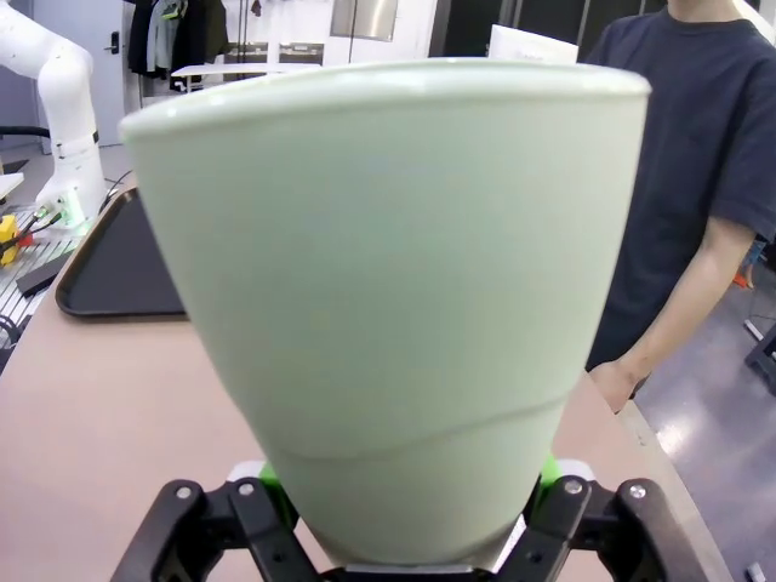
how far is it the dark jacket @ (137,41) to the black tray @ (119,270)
Approx. 3817 mm.
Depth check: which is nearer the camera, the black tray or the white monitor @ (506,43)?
The black tray.
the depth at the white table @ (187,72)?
Approx. 2775 mm.
